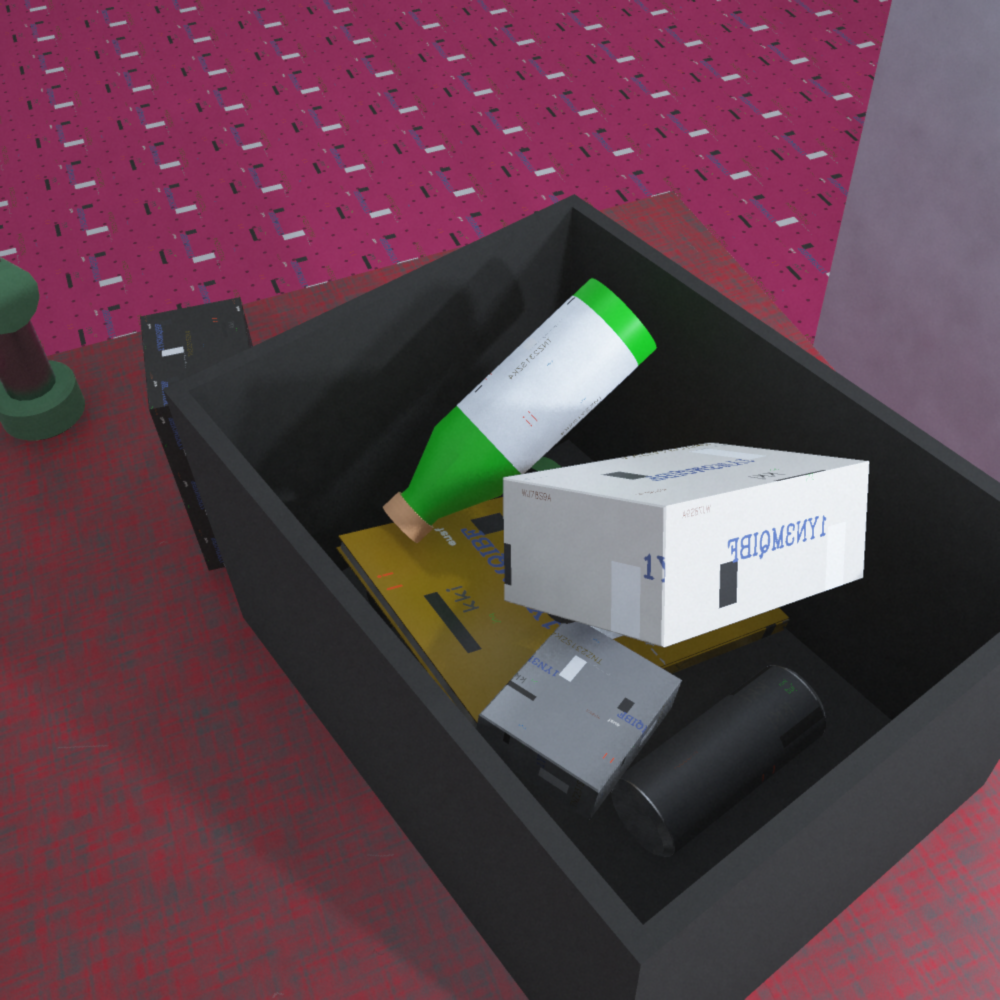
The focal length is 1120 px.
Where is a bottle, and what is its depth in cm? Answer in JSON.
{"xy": [523, 407], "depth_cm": 63.6}
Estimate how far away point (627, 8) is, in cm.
282.8
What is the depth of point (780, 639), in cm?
76.2
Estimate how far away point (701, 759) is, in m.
0.646
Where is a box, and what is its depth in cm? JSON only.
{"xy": [578, 715], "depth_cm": 55.4}
